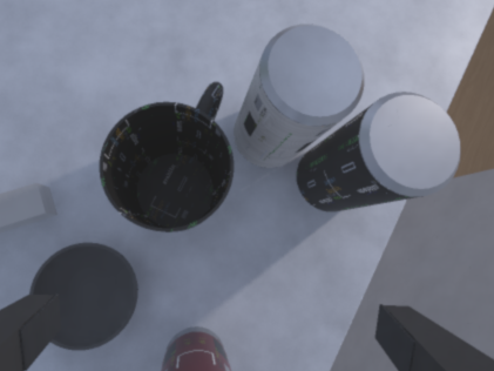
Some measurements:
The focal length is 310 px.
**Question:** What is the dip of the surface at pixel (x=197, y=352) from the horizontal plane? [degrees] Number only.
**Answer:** 90

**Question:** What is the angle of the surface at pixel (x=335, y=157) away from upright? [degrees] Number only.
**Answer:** 0

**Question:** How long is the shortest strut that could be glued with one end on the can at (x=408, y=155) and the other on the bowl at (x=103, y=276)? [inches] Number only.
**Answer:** 6.4

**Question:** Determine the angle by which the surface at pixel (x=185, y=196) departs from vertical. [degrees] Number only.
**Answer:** 90

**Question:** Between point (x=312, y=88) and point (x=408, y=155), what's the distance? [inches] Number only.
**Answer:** 2.7

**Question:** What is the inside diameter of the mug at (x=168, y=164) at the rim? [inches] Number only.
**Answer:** 3.0

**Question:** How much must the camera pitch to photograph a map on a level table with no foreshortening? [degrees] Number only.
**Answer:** 14

